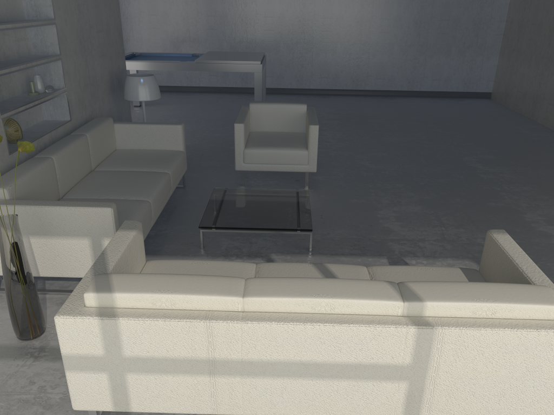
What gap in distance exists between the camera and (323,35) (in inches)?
328

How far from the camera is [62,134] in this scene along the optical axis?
12.2 feet

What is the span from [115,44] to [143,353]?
3.94m

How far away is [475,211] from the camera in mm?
4034

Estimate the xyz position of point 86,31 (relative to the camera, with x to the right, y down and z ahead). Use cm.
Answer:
(-163, -151, 411)

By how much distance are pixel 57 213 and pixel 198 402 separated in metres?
1.34

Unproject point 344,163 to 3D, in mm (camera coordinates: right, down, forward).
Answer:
(723, -473, 5147)

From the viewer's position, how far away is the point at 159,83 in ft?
28.7

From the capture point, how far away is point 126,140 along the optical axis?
4.23 m

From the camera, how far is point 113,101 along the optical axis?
480 centimetres

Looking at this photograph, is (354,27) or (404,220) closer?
(404,220)

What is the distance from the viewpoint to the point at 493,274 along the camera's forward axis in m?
2.27

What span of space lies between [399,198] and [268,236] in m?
1.40

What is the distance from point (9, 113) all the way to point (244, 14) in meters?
6.01

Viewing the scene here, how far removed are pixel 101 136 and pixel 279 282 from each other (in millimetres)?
2687

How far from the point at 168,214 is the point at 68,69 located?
4.54 ft

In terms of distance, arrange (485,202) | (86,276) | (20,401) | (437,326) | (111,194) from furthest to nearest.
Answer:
(485,202)
(111,194)
(20,401)
(86,276)
(437,326)

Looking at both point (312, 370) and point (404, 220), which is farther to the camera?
point (404, 220)

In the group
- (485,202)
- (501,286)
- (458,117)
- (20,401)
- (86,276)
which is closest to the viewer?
(501,286)

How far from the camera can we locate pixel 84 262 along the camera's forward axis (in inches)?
105

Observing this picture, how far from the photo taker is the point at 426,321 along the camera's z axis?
65.9 inches

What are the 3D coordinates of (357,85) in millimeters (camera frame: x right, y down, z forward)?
(1452, -2204, 8669)
